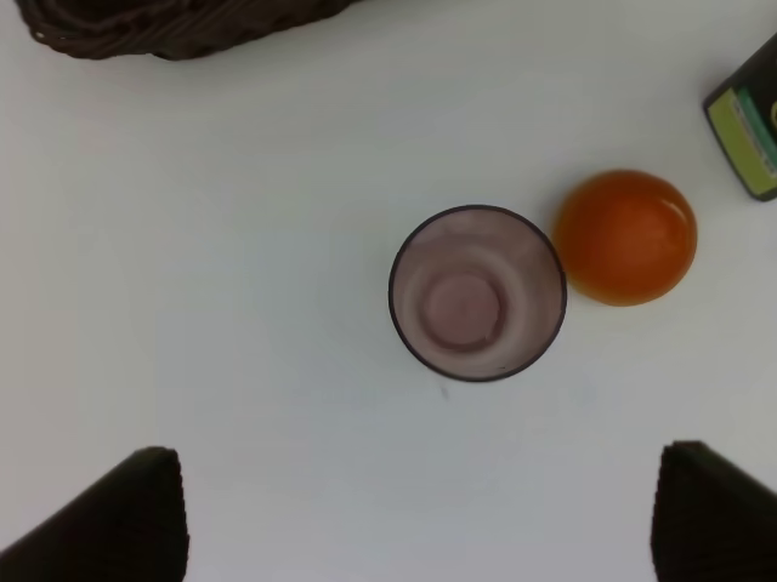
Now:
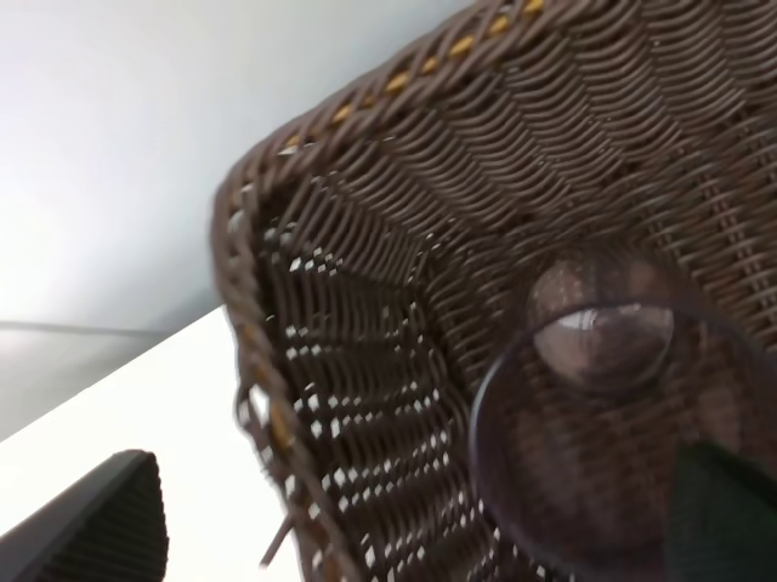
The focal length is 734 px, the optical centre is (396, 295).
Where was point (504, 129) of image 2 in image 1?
out of view
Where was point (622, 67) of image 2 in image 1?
out of view
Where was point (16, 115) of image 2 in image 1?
out of view
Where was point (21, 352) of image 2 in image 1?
out of view
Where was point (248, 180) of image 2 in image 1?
out of view
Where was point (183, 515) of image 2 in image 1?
out of view
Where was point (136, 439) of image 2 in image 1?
out of view
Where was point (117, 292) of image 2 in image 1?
out of view
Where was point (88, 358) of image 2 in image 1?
out of view
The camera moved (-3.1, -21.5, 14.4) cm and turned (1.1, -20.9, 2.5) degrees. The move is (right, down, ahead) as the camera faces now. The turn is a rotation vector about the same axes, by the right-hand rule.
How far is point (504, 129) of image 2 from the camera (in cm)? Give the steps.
Same point in image 1: out of view, so can't triangulate
Depth by eye: about 22.1 cm
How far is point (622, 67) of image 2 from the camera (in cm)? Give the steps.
Same point in image 1: out of view, so can't triangulate
Depth by eye: about 21.0 cm
